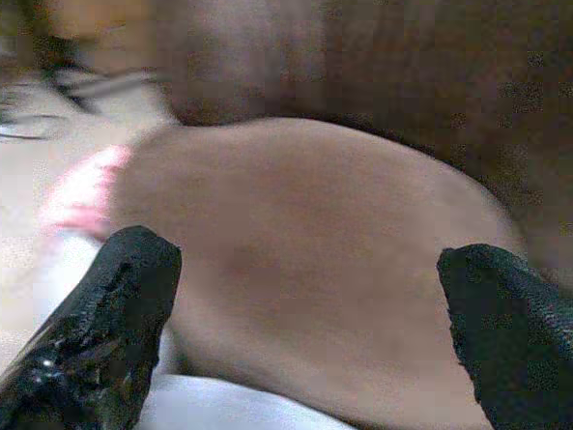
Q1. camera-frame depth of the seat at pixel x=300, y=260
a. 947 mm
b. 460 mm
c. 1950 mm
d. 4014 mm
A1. b. 460 mm

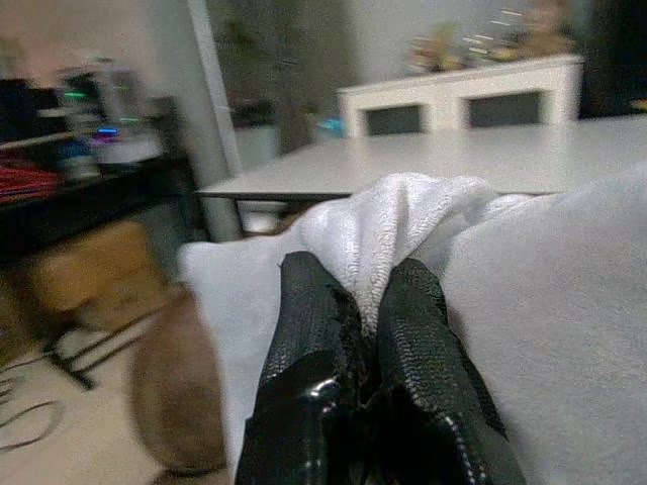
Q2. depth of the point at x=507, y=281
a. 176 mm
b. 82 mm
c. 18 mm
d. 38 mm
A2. b. 82 mm

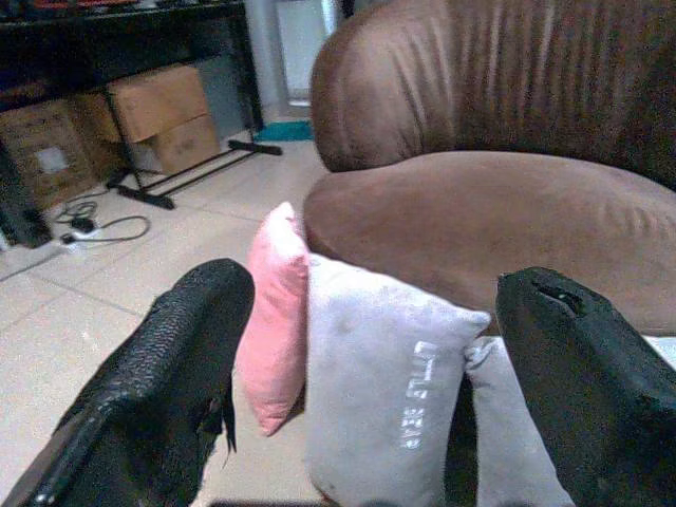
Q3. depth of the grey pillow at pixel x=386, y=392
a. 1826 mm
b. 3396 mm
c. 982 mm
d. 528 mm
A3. d. 528 mm

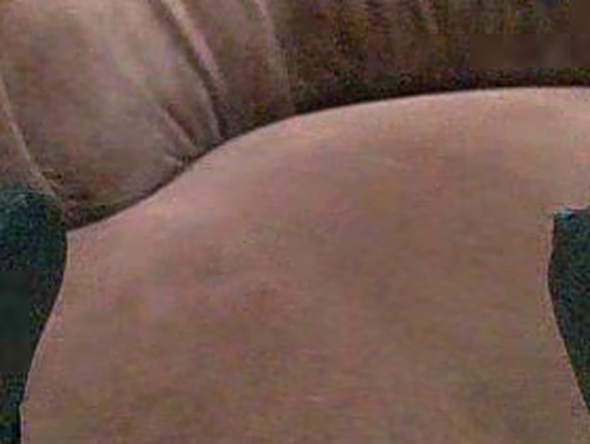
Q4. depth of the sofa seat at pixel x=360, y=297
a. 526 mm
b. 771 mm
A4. a. 526 mm

